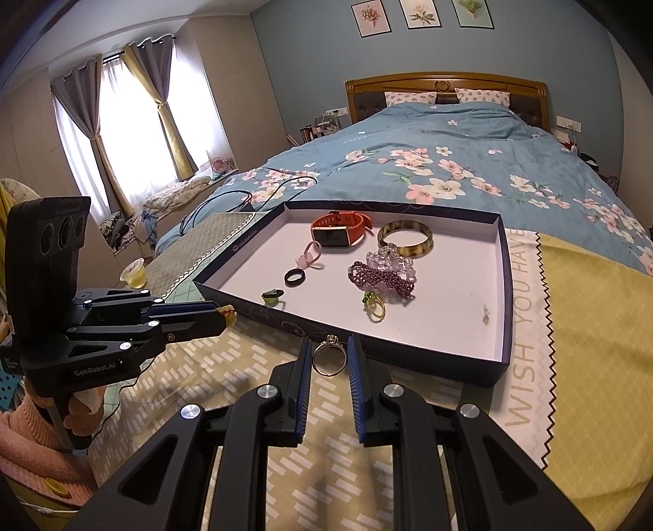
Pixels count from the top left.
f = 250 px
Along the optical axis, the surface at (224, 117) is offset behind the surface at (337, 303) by 6 ft.
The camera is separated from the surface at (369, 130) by 4 ft.
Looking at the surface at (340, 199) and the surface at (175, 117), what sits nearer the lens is the surface at (340, 199).
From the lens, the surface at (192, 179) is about 7 ft away.
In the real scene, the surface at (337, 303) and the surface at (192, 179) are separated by 8 ft, point to point.
